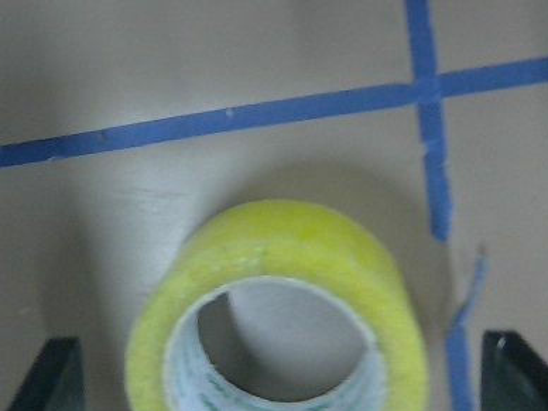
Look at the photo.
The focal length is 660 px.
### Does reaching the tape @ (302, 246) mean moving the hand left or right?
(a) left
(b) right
b

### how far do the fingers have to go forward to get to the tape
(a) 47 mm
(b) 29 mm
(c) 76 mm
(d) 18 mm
c

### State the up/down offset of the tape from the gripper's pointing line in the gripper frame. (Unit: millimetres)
up: 3 mm

